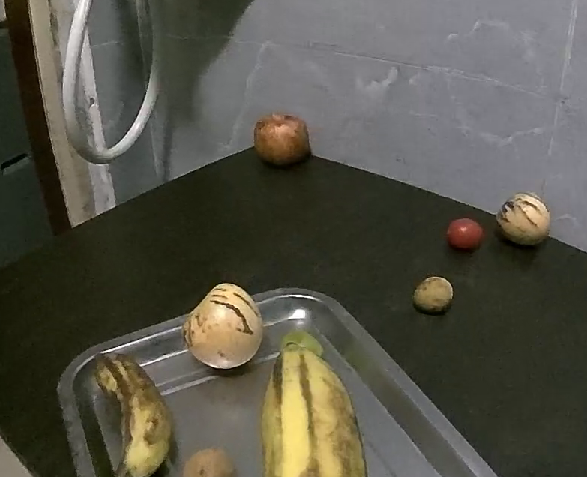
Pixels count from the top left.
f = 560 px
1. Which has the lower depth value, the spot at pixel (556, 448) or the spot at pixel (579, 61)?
The spot at pixel (556, 448).
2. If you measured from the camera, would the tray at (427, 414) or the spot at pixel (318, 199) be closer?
The tray at (427, 414).
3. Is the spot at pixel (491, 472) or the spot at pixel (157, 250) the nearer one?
The spot at pixel (491, 472).
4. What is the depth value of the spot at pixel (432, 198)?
Approximately 0.602 metres.
